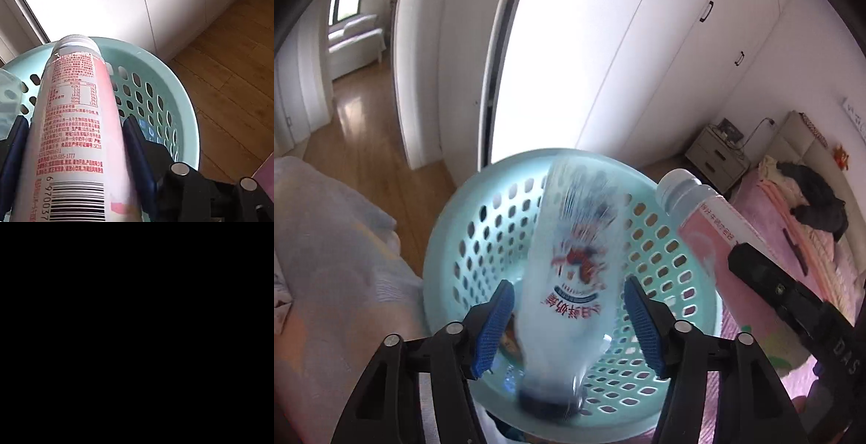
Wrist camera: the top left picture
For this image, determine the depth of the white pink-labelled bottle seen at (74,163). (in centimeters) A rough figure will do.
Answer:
8
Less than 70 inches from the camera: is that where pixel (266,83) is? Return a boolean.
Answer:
true
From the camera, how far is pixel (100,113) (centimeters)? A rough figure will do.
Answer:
11
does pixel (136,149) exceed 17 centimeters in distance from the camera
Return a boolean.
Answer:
false
